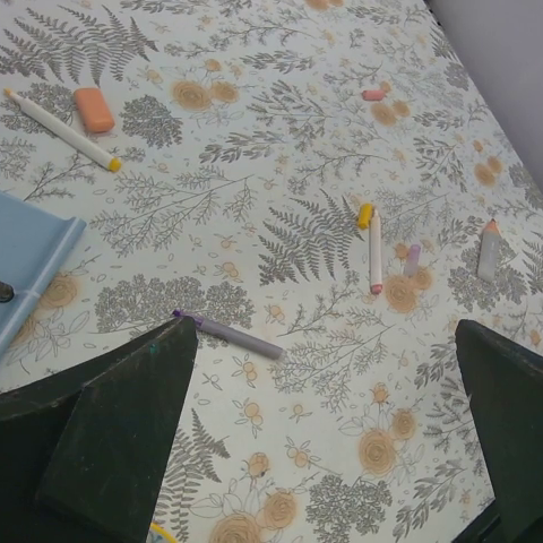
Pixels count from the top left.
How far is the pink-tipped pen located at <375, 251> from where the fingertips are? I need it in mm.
355
